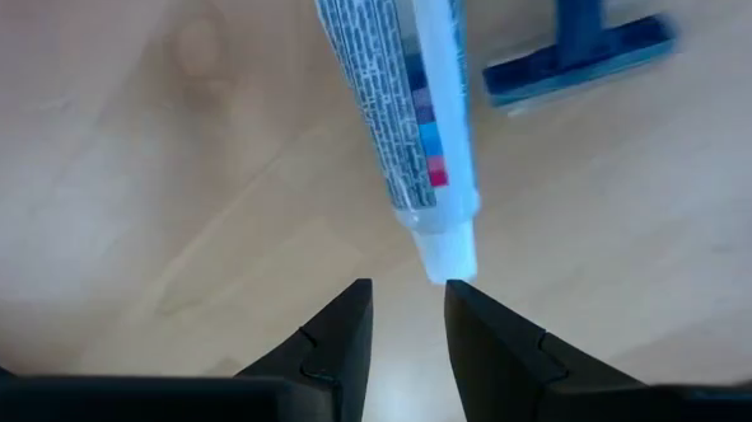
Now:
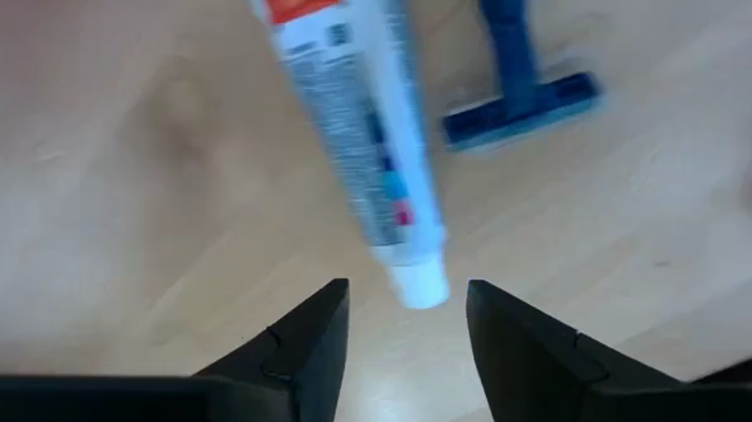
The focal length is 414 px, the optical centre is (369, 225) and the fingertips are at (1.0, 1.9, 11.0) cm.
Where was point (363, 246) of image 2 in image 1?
[389, 208]
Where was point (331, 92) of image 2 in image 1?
[365, 29]
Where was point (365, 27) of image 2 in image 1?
out of view
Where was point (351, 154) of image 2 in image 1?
[383, 102]
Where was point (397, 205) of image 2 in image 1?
[430, 162]
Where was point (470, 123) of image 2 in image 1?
[518, 72]
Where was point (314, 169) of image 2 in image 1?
[342, 123]
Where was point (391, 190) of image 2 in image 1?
[425, 144]
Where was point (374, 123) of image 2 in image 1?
[412, 66]
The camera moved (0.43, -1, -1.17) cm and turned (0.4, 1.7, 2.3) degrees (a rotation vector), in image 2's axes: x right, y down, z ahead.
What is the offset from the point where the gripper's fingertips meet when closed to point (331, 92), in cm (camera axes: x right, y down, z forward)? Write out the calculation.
In image 1: (365, 29)
Lens distortion: small
With the camera's turn undone = (365, 29) rotated by (-0.4, -1.7, -2.3) degrees = (345, 33)
Disparity in y = 33 − 92 = -59 px
Pixels from centre = 33 − 225 = -192 px
Depth = (focal length × move down − pixels from centre × move ahead) ÷ disparity = (414 × (-1) − (-192) × (-1.17)) ÷ (-59) = (-414 − 224.64) ÷ (-59) = -638.64 ÷ (-59) = 10.8 cm
Right of the camera = (x − centre x) × depth ÷ focal length = (331 − 369) × 10.8 ÷ 414 = -1.0 cm
Down from the camera = (y − centre y) × depth ÷ focal length = (92 − 225) × 10.8 ÷ 414 = -3.5 cm
From the fingertips = (right, down, depth) − fingertips = (-1.0, -3.5, 10.8) − (1.0, 1.9, 11.0) = (-2.0, -5.4, -0.2) cm
Is that point where the fingertips would close? no
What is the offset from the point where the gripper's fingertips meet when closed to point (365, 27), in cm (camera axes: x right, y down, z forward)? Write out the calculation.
In image 1: out of view, so can't triangulate
Estimated depth ≈ 9.9 cm
Right of the camera = (x − centre x) × depth ÷ focal length = (365 − 369) × 9.9 ÷ 414 = -0.1 cm
Down from the camera = (y − centre y) × depth ÷ focal length = (27 − 225) × 9.9 ÷ 414 = -4.7 cm
From the fingertips = (right, down, depth) − fingertips = (-0.1, -4.7, 9.9) − (1.0, 1.9, 11.0) = (-1.1, -6.6, -1.1) cm
Is that point where the fingertips would close? no
